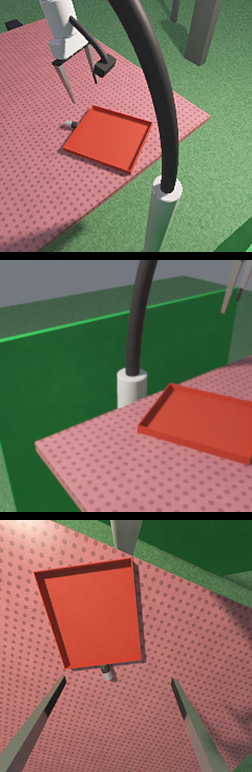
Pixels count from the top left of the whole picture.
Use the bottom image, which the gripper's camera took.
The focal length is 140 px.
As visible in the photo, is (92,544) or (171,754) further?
(171,754)

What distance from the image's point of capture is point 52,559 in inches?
12.35

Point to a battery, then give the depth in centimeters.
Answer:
(106, 672), 39.3 centimeters

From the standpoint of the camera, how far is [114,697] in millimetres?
458

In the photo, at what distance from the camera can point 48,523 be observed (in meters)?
0.29

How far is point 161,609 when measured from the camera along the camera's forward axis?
36.0cm

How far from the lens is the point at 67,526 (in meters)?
1.03

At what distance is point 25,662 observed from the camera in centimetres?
40.5

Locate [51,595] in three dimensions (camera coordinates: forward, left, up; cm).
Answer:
(33.8, 18.5, 12.6)

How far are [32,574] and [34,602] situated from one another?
6.5cm

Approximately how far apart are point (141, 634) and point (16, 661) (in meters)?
0.38

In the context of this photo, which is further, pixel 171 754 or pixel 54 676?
pixel 171 754

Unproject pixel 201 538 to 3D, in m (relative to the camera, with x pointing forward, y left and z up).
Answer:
(0.763, -0.420, 0.597)

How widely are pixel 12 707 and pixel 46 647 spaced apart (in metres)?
0.27

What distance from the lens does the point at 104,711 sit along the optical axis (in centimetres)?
48.0

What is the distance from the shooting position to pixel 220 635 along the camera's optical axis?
1.279ft

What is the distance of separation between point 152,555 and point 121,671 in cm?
109.4

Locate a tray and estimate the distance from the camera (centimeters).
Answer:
(92, 612), 35.5 centimeters
